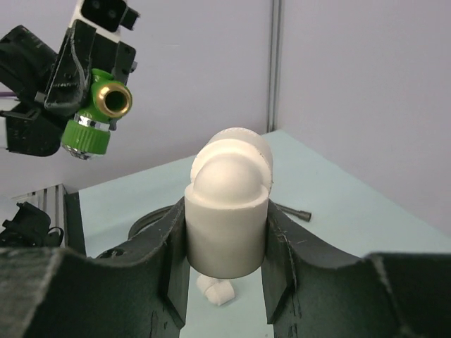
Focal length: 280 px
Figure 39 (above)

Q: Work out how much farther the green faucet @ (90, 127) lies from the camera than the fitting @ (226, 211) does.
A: 146 mm
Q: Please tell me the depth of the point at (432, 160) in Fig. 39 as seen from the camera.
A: 563 mm
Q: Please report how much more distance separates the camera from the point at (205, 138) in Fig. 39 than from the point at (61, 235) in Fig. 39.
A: 351 mm
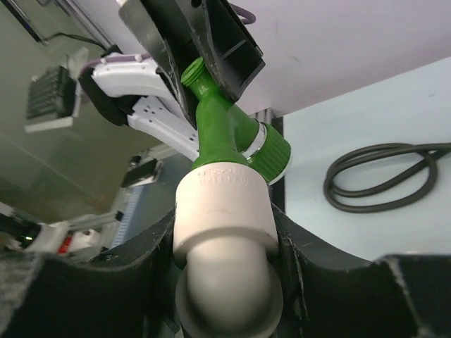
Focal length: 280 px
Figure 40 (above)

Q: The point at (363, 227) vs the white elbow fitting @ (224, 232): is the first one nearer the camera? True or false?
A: false
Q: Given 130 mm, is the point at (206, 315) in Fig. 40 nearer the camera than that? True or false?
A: true
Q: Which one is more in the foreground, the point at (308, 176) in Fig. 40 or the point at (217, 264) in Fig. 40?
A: the point at (217, 264) in Fig. 40
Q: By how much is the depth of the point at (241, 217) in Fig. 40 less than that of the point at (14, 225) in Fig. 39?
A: 366 mm
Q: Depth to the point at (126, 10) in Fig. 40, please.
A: 210 mm
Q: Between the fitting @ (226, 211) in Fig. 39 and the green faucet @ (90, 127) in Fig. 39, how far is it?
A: 197 mm
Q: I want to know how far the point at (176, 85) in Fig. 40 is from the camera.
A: 180 mm
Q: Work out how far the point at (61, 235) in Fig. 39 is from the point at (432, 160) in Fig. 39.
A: 804 mm
